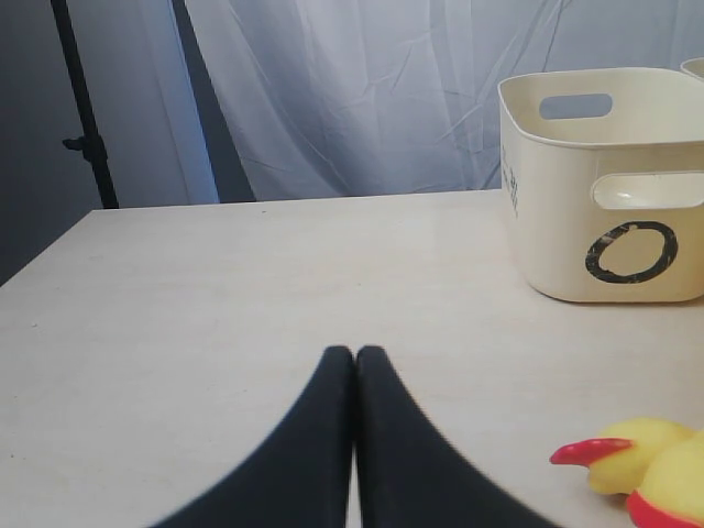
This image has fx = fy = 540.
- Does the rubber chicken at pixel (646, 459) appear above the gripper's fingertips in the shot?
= no
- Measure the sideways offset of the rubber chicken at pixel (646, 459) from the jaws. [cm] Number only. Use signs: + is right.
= 14.1
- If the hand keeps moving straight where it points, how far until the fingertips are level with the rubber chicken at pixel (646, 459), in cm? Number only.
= 10.9
